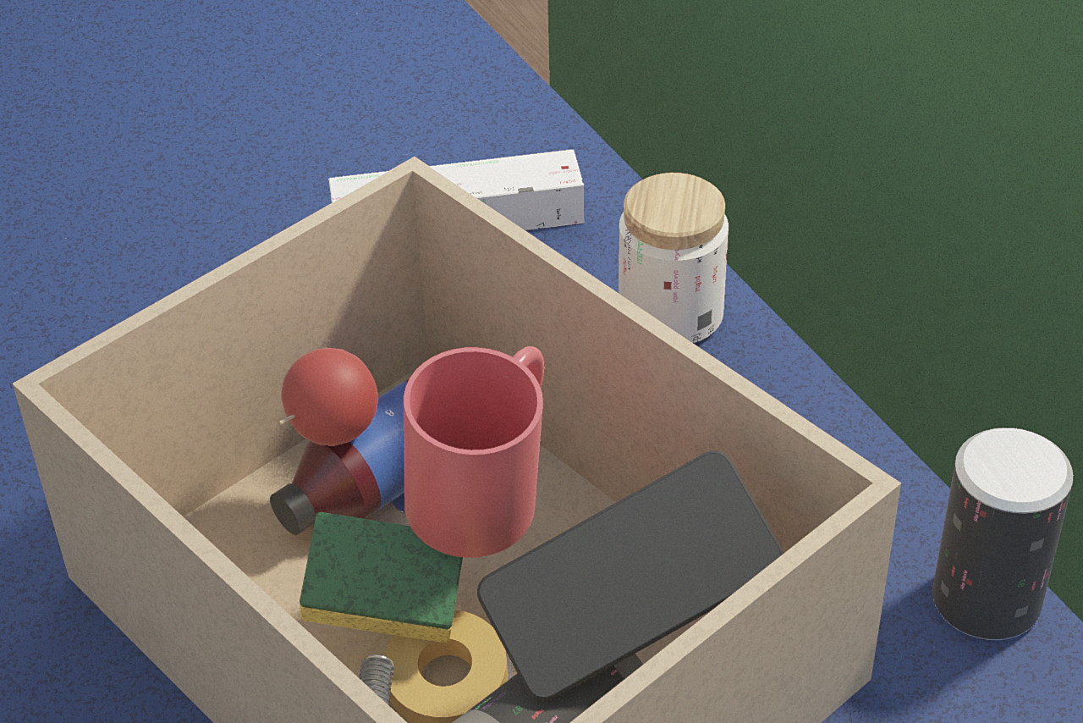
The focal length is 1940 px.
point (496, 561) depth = 121.9 cm
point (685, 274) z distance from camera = 131.0 cm
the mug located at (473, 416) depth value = 114.3 cm
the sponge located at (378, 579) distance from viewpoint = 112.0 cm
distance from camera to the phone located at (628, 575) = 105.7 cm
